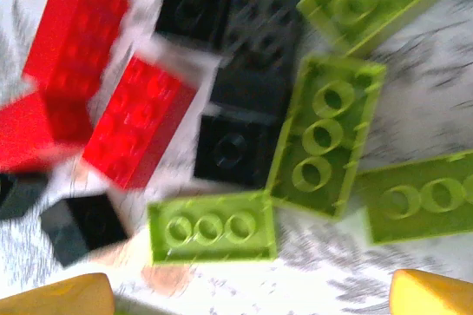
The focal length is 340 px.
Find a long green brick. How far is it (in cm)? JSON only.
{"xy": [469, 190], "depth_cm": 13.2}
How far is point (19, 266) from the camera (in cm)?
20.9
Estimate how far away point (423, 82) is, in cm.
14.8
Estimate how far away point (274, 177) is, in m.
0.142
